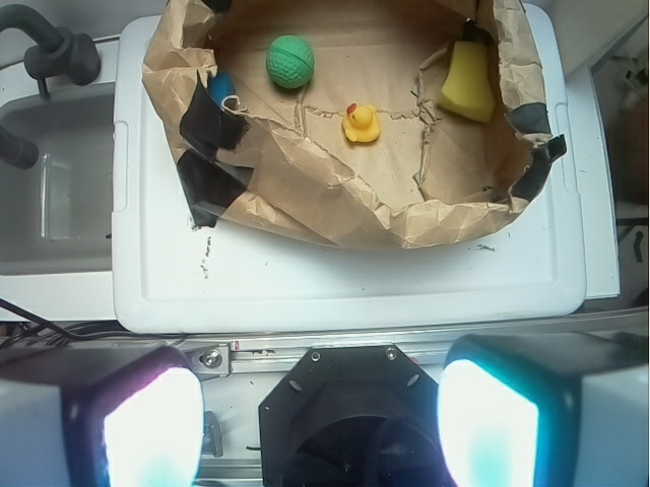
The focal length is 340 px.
the point at 341,99/the point at 204,185 farther from lens	point at 341,99
the point at 140,95 observed depth (cm)	29.3
measured depth of the point at 478,38 (cm)	25.7
range to the point at 432,98 (cm)	28.2
the point at 467,94 distance to camera (cm)	25.8
the point at 467,94 to the point at 287,244 straight line (cm)	18.8
the point at 287,244 depth value (cm)	28.2
